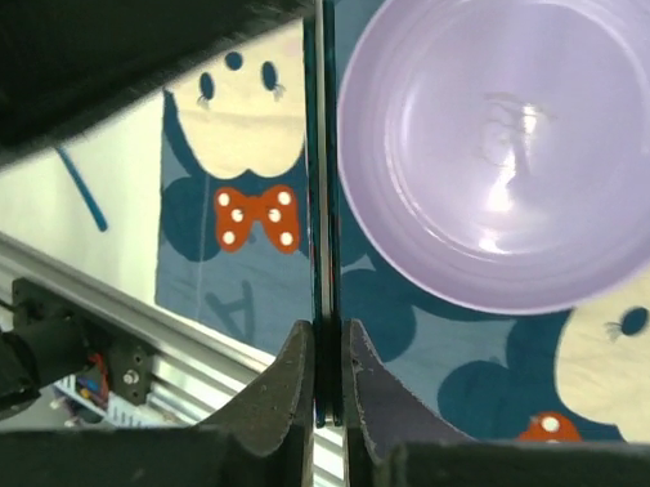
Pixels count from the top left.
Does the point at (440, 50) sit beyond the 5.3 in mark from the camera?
Yes.
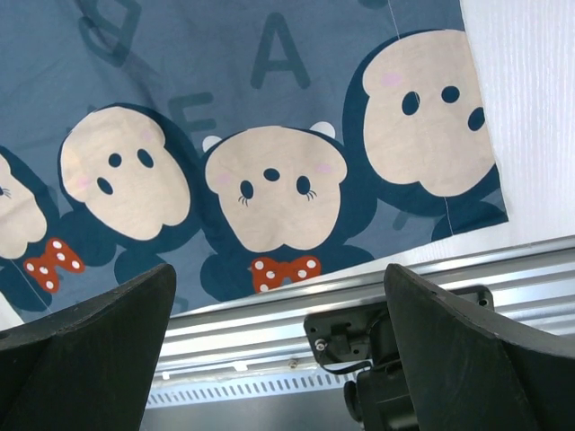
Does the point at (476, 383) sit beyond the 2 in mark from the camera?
Yes.
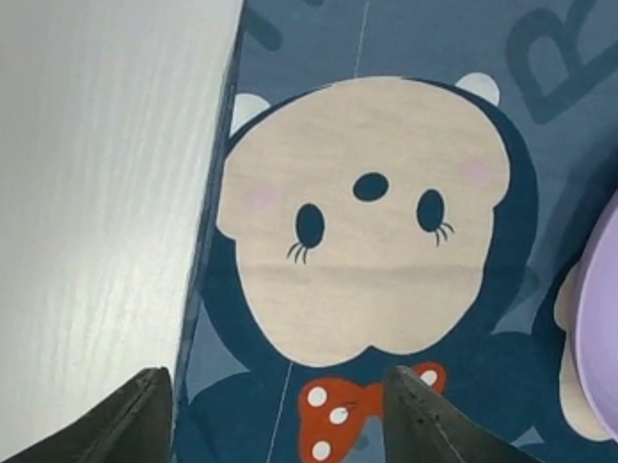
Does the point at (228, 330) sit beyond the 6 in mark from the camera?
Yes.
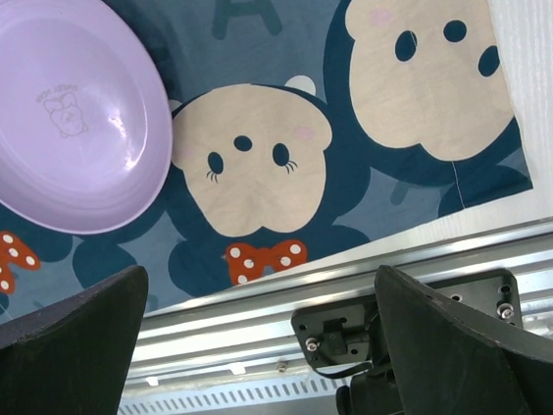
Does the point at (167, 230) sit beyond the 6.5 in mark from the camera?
Yes.
